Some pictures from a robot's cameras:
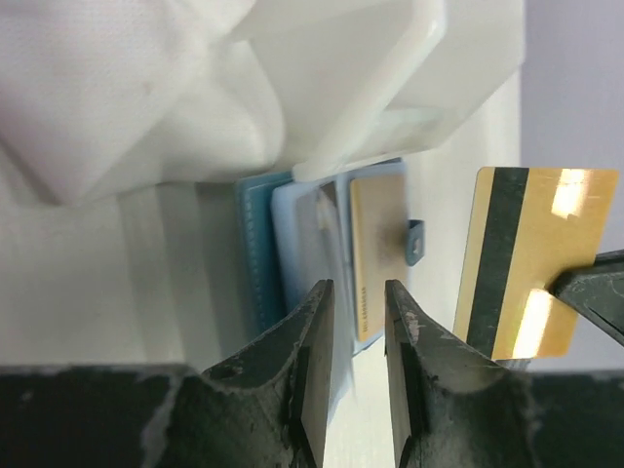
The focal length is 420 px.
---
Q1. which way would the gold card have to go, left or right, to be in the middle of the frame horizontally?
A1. Left

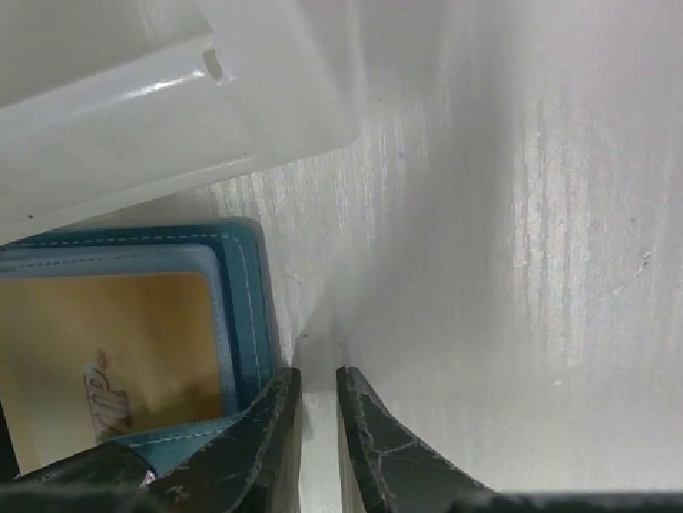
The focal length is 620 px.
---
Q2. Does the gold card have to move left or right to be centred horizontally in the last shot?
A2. Right

